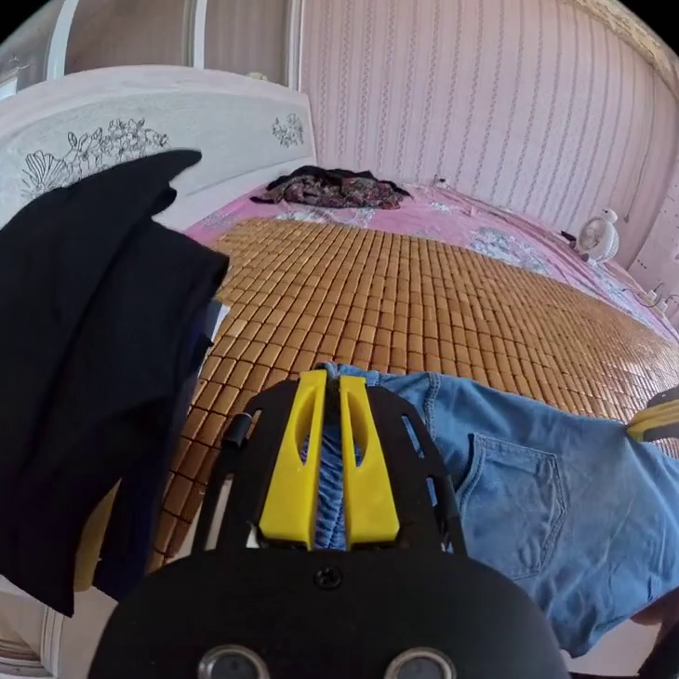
So how far away from us is the spot at pixel [297, 359] in this picture (inches)?

14.2

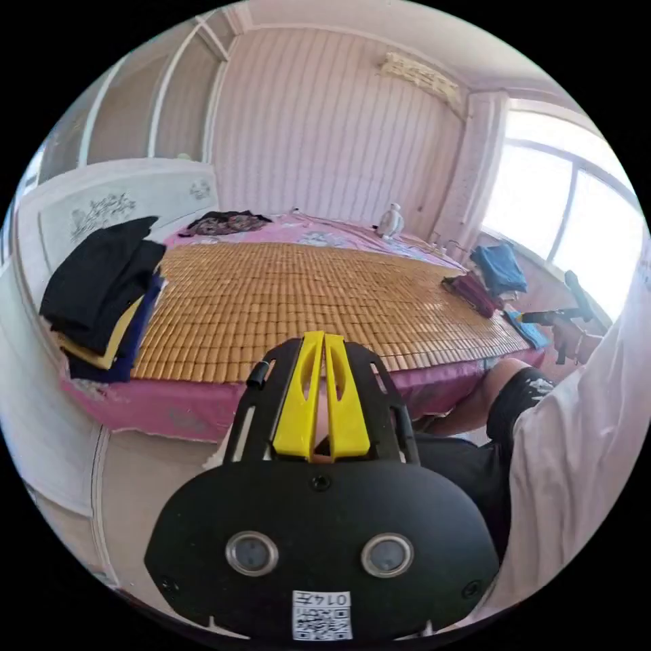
So how far away from us is the spot at pixel [480, 240] in this picture (inches)?

65.4

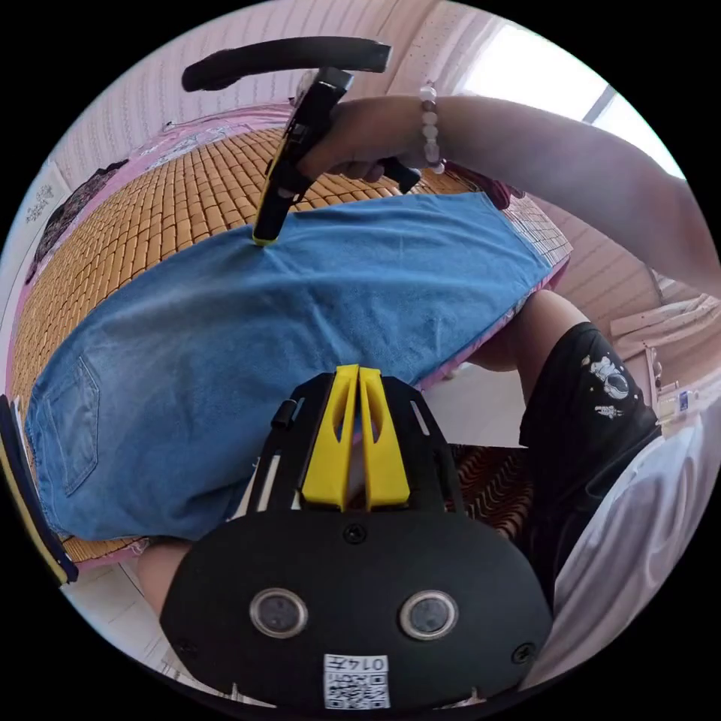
So how far away from us is the spot at pixel [470, 463] in this picture (inches)?

15.5

